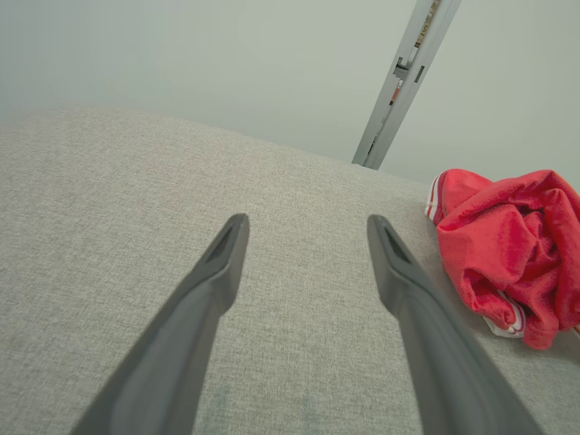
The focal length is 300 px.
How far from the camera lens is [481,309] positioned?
0.685 ft

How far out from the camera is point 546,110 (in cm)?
64.5

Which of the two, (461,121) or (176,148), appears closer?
(176,148)

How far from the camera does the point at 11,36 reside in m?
0.573

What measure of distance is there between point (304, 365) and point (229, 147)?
276 mm

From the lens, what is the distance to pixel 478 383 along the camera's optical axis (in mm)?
54

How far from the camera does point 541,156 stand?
0.709 metres

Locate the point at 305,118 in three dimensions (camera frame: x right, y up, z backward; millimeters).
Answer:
(38, 233, -670)

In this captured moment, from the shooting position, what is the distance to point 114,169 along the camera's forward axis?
27.6 cm

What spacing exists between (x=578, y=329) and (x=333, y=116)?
1.876 ft

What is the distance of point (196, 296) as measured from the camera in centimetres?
7.3

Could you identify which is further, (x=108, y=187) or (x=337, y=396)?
(x=108, y=187)

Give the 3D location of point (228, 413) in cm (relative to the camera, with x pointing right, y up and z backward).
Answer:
(-3.1, -10.1, -15.3)

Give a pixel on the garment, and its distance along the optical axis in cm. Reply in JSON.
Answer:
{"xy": [528, 260], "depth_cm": 21.5}

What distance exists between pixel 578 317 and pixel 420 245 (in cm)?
12.9

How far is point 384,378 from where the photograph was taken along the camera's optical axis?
183mm

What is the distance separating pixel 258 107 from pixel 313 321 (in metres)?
0.565

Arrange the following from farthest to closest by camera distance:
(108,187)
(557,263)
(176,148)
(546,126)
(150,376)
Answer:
(546,126), (176,148), (108,187), (557,263), (150,376)
